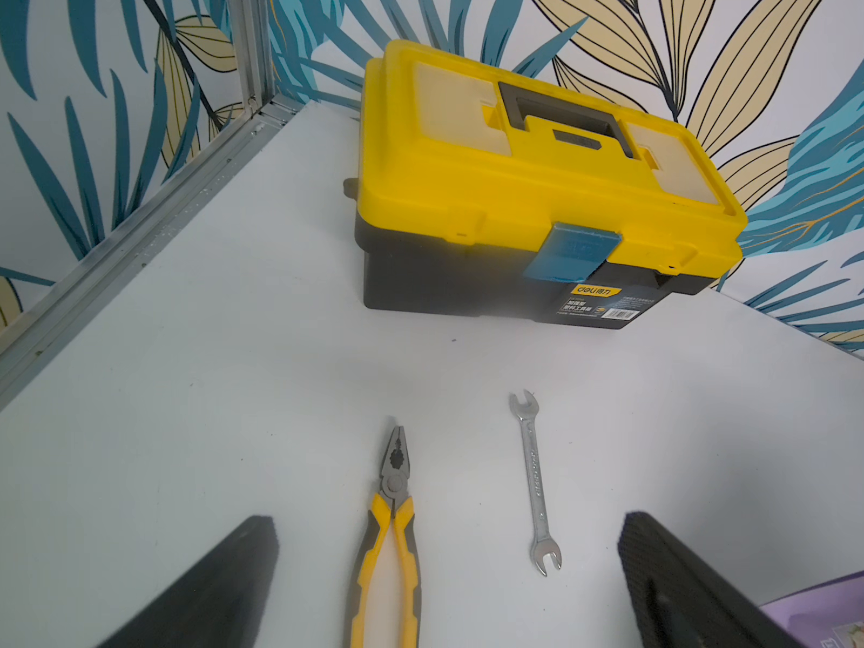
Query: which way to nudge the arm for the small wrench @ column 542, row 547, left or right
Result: Right
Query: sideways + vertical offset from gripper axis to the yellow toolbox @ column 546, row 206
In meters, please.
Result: 0.075 meters right and 0.037 meters up
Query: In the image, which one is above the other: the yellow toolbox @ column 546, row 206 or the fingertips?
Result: The yellow toolbox @ column 546, row 206
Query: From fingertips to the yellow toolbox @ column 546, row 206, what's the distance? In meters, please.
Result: Around 0.235 meters
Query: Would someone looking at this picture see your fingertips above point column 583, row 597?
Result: Yes
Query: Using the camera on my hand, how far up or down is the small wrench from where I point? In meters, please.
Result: 0.212 meters down
